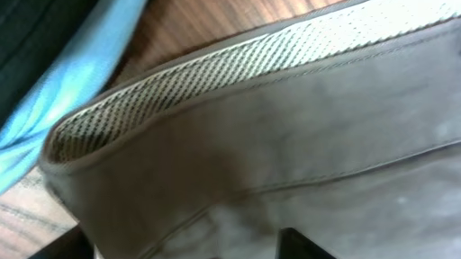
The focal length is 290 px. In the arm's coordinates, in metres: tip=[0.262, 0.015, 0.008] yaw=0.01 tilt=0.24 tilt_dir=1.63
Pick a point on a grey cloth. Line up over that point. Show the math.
Grey cloth: pixel (322, 147)
Spot straight below the gripper: (186, 210)
Offset right in the picture ≈ 0.049 m
Offset up in the picture ≈ 0.027 m
Picture right, in the arm's axes = (cos(yaw), sin(yaw)) = (cos(0.01), sin(0.01)) = (1.000, 0.010)
Picture up, in the arm's axes = (-sin(yaw), cos(yaw)) = (-0.010, 1.000)
Move = offset right × picture right + offset up × picture up = 0.049 × (1.000, 0.010) + 0.027 × (-0.010, 1.000) = (0.049, 0.027) m
Target = tip + move = (0.262, 0.015) + (0.049, 0.027) = (0.311, 0.042) m
Length of the move = √(0.049² + 0.027²) = 0.056 m
Lined up to begin with (within 0.02 m)? 0.056 ≥ 0.02, so no
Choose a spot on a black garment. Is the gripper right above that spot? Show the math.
Black garment: pixel (13, 15)
Spot straight below the gripper: (186, 210)
Offset right in the picture ≈ -0.044 m
Offset up in the picture ≈ 0.067 m
Picture right, in the arm's axes = (cos(yaw), sin(yaw)) = (cos(0.01), sin(0.01)) = (1.000, 0.010)
Picture up, in the arm's axes = (-sin(yaw), cos(yaw)) = (-0.010, 1.000)
Move = offset right × picture right + offset up × picture up = -0.044 × (1.000, 0.010) + 0.067 × (-0.010, 1.000) = (-0.045, 0.067) m
Target = tip + move = (0.262, 0.015) + (-0.045, 0.067) = (0.217, 0.082) m
Length of the move = √((-0.045)² + 0.067²) = 0.081 m
Lined up (within 0.02 m)? 0.081 ≥ 0.02, so no
